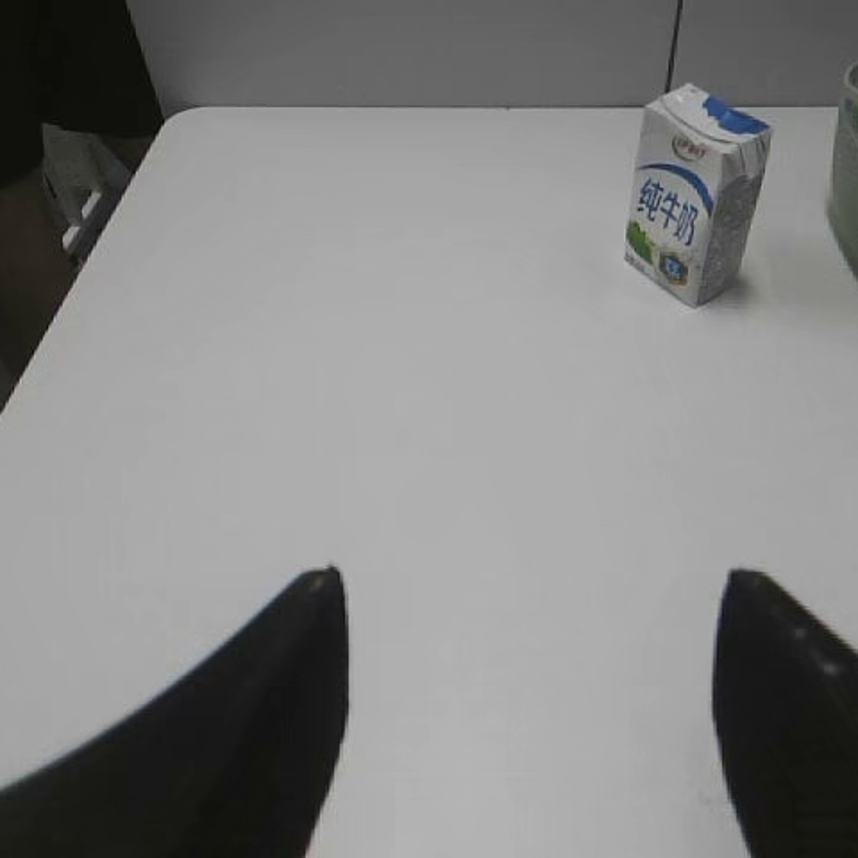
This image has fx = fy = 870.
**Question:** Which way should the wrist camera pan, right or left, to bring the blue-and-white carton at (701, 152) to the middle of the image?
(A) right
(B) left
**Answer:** A

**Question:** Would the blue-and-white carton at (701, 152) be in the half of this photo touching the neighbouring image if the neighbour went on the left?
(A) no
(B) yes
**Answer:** A

